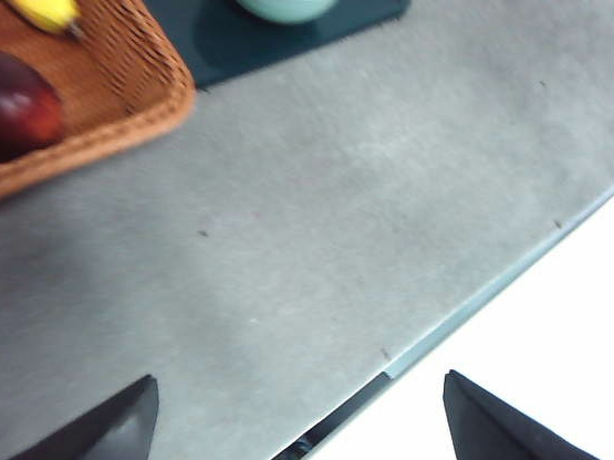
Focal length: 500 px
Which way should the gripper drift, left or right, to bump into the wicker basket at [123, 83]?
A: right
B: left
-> B
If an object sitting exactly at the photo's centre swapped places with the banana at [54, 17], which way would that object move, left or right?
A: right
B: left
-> B
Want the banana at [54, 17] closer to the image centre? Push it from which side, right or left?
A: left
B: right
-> A
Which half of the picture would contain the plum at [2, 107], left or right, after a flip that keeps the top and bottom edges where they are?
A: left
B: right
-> B
